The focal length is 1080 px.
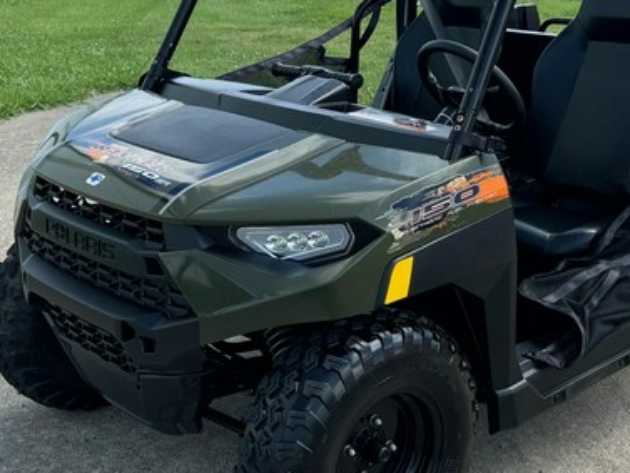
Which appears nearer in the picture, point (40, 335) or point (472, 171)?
point (472, 171)

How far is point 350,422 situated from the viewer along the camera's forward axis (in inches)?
103

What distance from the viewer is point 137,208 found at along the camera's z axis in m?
2.69

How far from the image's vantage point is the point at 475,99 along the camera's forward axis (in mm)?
2723

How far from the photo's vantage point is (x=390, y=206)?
8.54ft

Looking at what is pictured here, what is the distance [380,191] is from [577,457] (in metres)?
1.29

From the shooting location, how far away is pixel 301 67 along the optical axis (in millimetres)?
3733

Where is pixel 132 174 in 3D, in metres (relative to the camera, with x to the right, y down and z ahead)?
(-0.45, -0.16, 2.81)

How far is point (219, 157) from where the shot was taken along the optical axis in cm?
283

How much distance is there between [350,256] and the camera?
257cm

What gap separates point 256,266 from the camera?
2.58 m

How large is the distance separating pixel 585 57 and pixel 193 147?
5.22 feet

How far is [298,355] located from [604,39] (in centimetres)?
179

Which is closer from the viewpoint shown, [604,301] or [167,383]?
[167,383]

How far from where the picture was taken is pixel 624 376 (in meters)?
3.94

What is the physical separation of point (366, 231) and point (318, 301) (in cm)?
21

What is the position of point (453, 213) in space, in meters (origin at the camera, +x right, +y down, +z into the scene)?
(0.35, -0.06, 2.71)

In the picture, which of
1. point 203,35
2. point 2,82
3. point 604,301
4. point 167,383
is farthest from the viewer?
point 203,35

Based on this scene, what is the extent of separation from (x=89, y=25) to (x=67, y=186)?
12.8m

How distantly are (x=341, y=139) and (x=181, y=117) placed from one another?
20.8 inches

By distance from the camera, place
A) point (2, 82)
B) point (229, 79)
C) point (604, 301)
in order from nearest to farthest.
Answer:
point (604, 301) < point (229, 79) < point (2, 82)

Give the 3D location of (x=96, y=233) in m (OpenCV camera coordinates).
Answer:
(-0.54, -0.01, 2.81)

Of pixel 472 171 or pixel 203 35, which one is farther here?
pixel 203 35
